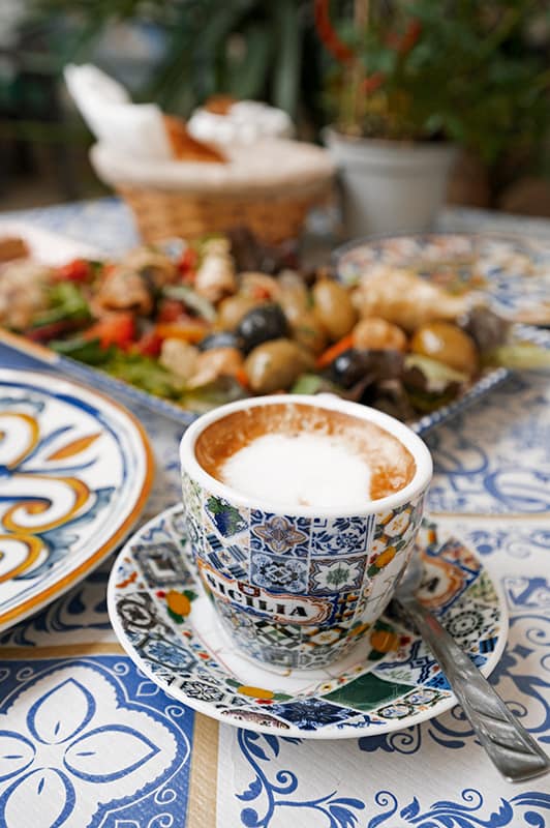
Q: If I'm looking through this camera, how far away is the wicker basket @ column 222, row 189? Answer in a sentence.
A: The wicker basket @ column 222, row 189 appears at a camera distance of 36.3 inches.
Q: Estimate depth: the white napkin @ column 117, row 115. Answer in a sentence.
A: In camera coordinates, the white napkin @ column 117, row 115 has a depth of 37.3 inches.
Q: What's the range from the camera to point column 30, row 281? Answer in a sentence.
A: The camera sees point column 30, row 281 at a depth of 32.0 inches.
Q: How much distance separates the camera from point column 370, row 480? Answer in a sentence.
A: The distance from the camera to point column 370, row 480 is 21.9 inches.
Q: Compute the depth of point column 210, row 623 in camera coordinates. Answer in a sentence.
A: From the look of it, point column 210, row 623 is 22.4 inches from the camera.
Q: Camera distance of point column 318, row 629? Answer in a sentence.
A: From the lens, point column 318, row 629 is about 21.3 inches away.
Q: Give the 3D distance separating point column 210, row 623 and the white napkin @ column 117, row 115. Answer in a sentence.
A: Taking depth into account, point column 210, row 623 and the white napkin @ column 117, row 115 are 20.9 inches apart.
